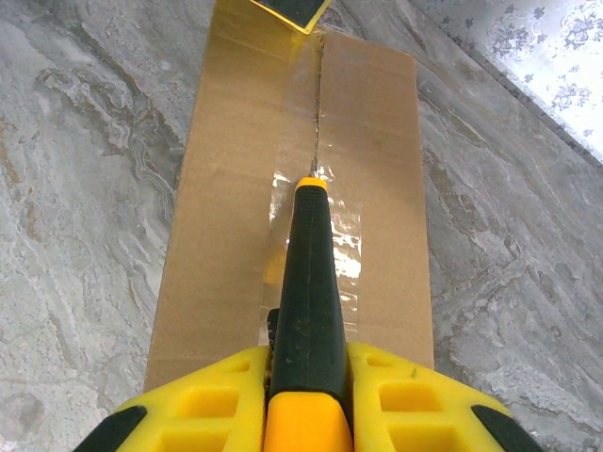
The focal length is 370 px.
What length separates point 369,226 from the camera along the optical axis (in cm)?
18.9

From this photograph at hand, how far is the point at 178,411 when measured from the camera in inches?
2.55

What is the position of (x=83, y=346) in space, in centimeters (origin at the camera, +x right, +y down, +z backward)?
(-16.8, 9.2, -27.9)

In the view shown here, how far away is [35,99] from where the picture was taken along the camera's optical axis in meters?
0.324

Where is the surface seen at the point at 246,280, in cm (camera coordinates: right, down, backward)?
(-2.5, 2.4, -16.3)

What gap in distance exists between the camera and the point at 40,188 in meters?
0.304

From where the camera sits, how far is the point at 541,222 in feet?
1.518

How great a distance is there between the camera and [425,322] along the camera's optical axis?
0.180m

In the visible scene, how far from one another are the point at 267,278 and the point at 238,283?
0.013m

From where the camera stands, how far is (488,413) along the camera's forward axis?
0.200 ft

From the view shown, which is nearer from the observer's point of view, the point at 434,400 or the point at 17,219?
the point at 434,400

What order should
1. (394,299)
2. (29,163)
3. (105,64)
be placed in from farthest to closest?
(105,64)
(29,163)
(394,299)

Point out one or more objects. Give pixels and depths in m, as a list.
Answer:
- dark-handled cutter (309, 282): 0.091 m

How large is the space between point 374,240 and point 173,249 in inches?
3.80

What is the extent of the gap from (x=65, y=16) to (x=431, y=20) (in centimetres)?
45.6

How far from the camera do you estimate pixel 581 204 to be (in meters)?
0.496

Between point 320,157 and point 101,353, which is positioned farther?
point 101,353

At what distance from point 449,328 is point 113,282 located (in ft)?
1.056
